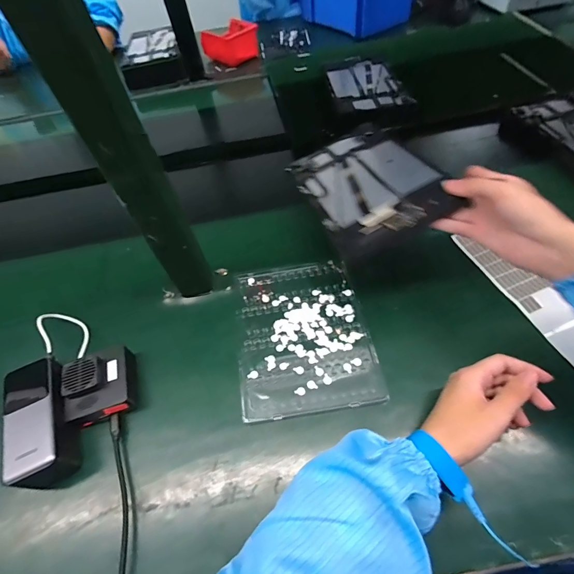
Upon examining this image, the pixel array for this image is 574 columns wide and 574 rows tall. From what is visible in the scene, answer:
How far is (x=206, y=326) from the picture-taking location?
0.463 metres

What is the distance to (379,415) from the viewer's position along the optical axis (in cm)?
38.1

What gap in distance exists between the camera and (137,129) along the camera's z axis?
1.038 feet

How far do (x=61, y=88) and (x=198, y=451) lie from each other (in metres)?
0.365

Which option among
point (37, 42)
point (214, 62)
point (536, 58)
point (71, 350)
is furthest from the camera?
point (214, 62)

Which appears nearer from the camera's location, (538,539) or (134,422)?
(538,539)

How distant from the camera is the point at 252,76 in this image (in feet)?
3.151

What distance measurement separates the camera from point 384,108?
69.4cm

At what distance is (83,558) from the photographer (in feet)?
1.083

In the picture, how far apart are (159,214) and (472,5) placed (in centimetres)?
122.5

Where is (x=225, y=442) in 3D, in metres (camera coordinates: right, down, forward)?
(-0.069, 0.174, 0.382)

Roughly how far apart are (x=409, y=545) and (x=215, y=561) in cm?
17.7

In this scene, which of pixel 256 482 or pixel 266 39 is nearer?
pixel 256 482

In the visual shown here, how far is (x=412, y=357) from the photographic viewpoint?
0.436 m

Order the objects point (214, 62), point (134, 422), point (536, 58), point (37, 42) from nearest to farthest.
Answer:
1. point (37, 42)
2. point (134, 422)
3. point (536, 58)
4. point (214, 62)

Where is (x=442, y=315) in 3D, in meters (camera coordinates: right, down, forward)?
(0.208, 0.039, 0.457)

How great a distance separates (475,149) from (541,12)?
2.745 ft

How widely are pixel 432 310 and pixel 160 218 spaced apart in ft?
1.196

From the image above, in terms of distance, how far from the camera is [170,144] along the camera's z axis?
3.312 ft

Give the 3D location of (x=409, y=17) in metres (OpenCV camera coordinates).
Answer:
(0.361, -0.793, 1.001)

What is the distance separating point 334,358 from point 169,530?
24.8 centimetres

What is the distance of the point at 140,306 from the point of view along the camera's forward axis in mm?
498

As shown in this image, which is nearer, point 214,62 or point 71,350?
point 71,350
